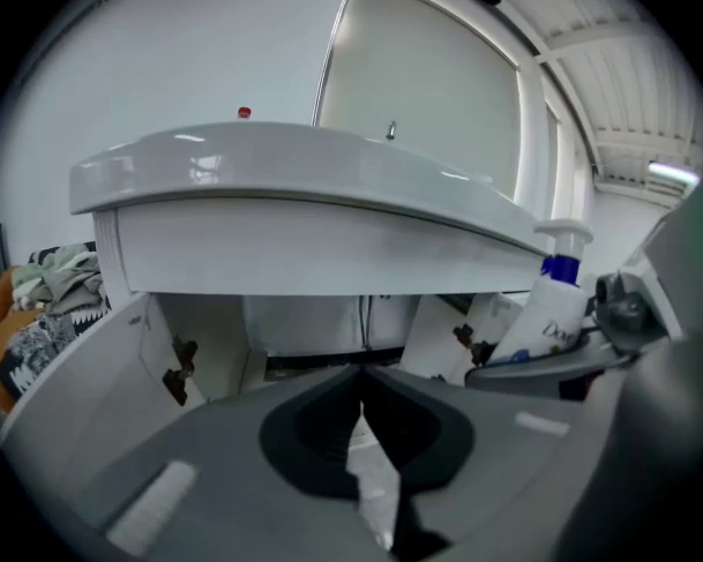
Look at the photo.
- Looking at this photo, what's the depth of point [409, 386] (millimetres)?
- 69 millimetres
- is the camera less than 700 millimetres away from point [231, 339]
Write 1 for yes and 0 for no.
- 1
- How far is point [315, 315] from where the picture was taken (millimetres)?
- 702 millimetres
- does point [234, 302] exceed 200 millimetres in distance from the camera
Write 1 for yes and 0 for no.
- 1
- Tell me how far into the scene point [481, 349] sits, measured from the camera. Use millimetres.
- 301 millimetres
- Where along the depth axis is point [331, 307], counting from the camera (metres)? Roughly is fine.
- 0.71 metres
